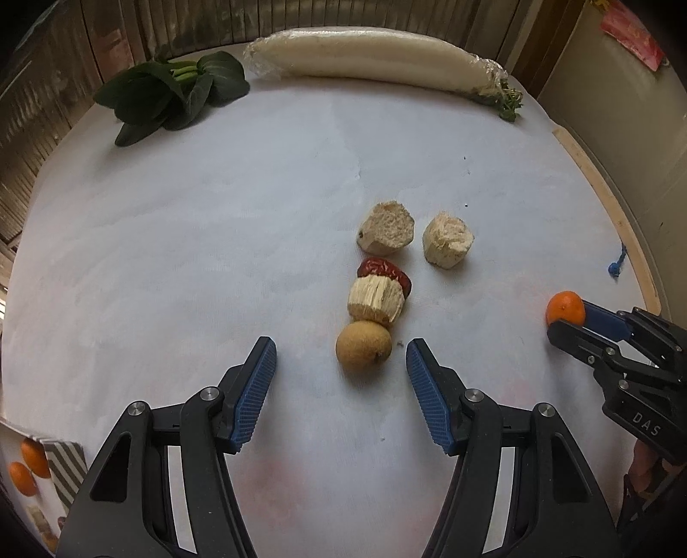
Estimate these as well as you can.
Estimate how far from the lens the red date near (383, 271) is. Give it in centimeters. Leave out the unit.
12.8
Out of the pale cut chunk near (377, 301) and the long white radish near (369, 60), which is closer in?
pale cut chunk
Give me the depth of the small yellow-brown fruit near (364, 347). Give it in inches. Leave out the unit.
4.2
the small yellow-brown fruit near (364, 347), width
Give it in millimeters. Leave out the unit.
25
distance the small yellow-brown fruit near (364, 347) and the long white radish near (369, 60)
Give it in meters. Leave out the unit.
0.277
